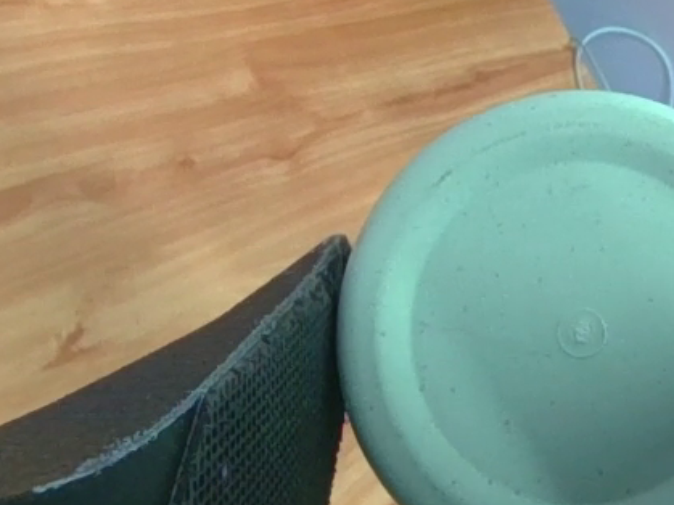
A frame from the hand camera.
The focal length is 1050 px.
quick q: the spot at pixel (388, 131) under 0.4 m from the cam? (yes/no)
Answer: No.
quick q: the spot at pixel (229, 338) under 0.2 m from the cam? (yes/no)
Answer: Yes.
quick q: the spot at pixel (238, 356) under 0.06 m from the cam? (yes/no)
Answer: No.
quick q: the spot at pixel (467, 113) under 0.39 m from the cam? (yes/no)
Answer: No.
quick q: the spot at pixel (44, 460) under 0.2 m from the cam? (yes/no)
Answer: Yes.
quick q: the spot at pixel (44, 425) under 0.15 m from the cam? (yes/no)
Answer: Yes.
